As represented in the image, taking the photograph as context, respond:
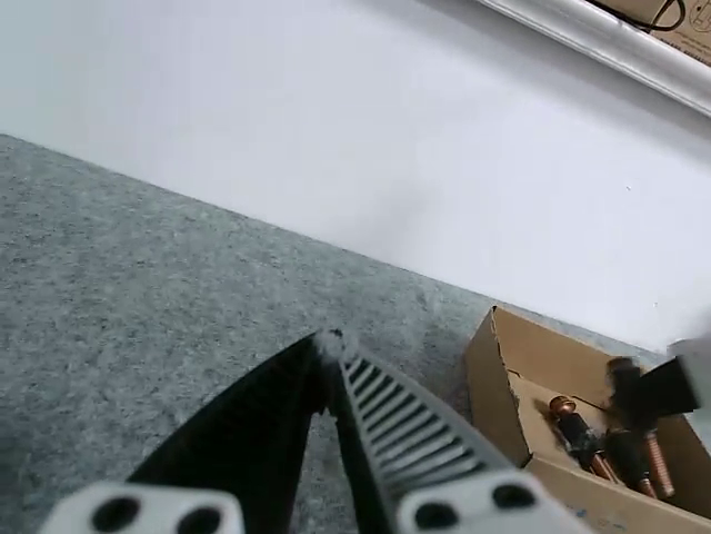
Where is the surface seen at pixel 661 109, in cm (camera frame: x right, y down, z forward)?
(28.1, -14.4, 45.9)

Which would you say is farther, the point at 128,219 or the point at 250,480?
the point at 128,219

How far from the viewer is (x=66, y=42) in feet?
1.334

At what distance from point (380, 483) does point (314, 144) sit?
40.5cm

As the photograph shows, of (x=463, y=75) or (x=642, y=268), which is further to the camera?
(x=642, y=268)

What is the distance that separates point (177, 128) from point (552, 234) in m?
0.377

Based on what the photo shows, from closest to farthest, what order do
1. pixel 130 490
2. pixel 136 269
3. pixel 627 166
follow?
pixel 130 490
pixel 136 269
pixel 627 166

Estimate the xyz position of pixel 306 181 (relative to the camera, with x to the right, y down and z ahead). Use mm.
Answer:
(-46, -81, 472)

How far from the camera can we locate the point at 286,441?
0.094 meters

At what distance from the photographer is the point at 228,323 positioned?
34.1cm

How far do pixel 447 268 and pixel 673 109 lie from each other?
0.829ft

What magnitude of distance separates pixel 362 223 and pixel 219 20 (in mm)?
214

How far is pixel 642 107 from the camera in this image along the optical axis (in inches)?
18.02

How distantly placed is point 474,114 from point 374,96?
92 mm

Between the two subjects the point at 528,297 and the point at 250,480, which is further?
the point at 528,297

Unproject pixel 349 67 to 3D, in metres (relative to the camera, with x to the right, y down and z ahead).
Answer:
(-0.005, -0.170, 0.427)

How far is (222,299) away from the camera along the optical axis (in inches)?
14.22

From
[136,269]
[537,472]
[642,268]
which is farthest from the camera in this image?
[642,268]

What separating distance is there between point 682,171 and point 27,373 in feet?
1.835

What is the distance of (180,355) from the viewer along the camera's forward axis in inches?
11.83

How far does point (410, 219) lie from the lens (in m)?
0.498

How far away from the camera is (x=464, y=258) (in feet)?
1.717

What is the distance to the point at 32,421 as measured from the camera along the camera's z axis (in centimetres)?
23.2
